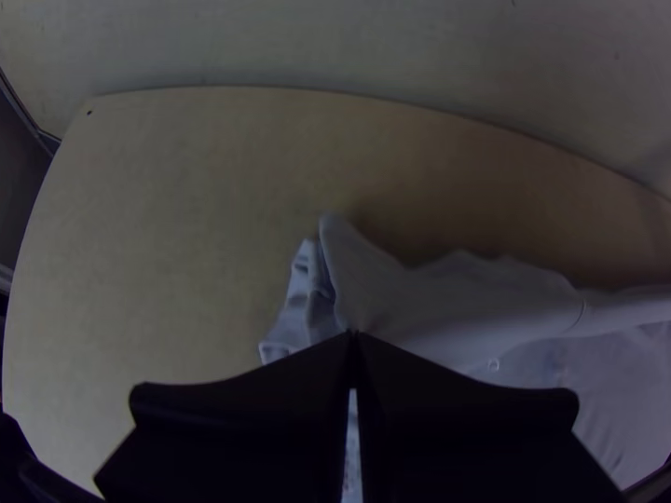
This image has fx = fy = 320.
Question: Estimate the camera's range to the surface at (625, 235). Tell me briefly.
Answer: The range from the camera to the surface at (625, 235) is 0.317 m.

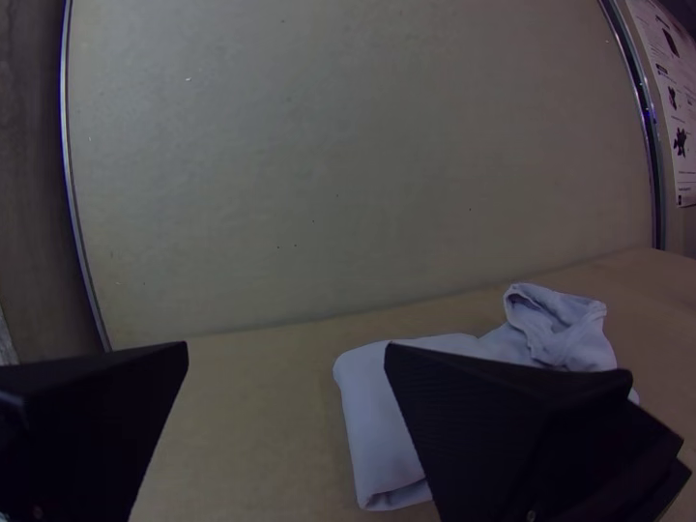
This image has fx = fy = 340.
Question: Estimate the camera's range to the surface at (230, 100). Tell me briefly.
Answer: The range from the camera to the surface at (230, 100) is 0.504 m.

